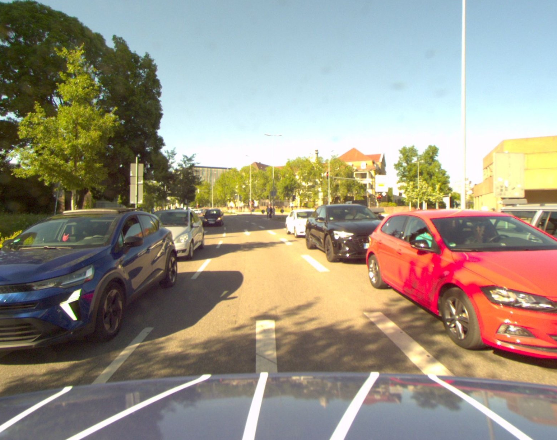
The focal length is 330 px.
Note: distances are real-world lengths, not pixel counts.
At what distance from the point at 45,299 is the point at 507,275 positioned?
4.64 metres

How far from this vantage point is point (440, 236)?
4877mm

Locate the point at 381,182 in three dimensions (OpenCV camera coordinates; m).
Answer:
(14.61, -5.41, 47.68)

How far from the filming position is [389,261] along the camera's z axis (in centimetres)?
518

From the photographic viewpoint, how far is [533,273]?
3467 millimetres

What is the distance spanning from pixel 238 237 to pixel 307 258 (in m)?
8.75

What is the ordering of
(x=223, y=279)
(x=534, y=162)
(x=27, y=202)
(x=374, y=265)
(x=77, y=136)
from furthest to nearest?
(x=27, y=202) → (x=534, y=162) → (x=77, y=136) → (x=223, y=279) → (x=374, y=265)

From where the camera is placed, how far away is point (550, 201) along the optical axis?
32781 mm

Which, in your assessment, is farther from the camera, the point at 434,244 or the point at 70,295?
the point at 434,244

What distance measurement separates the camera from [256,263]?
986 centimetres

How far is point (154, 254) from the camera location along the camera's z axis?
5.47 meters

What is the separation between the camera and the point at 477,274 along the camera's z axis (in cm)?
353

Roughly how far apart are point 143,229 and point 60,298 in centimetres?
256

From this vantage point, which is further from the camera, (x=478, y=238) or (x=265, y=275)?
(x=265, y=275)

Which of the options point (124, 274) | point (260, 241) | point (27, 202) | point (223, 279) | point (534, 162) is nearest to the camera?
point (124, 274)

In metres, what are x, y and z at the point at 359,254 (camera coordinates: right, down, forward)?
(1.99, 0.86, 8.28)

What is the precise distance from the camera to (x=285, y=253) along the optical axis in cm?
1202

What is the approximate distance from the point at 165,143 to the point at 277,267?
27176 millimetres

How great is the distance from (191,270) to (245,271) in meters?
1.48

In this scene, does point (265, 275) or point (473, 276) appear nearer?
point (473, 276)

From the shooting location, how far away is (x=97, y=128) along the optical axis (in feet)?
30.1

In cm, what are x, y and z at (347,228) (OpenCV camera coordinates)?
(187, 22, 913)

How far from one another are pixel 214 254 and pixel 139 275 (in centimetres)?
707
